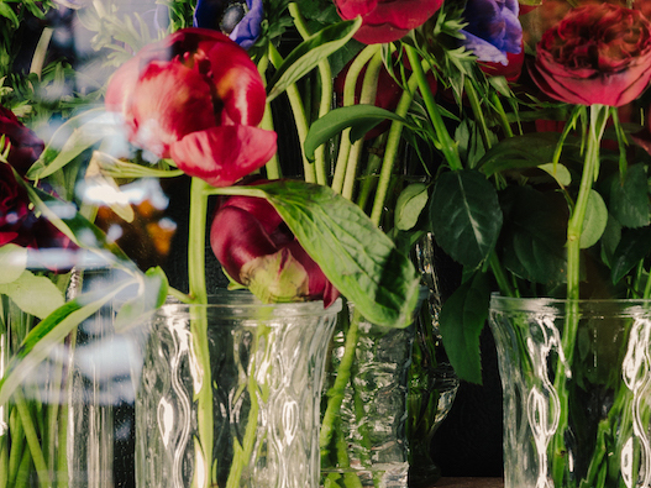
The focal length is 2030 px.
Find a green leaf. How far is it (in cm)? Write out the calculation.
Location: (345, 247)
Edge pixels: (271, 179), (413, 309)
Span in the image = sqrt((413 - 271)^2 + (309 - 179)^2) = 193 px
Physical span ≈ 10.3 cm
Depth = focal length * physical span / span in the image = 2030 * 10.3 / 193 = 108.3 cm
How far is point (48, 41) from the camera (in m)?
1.135
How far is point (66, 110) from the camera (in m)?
1.115
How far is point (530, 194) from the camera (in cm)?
110.5
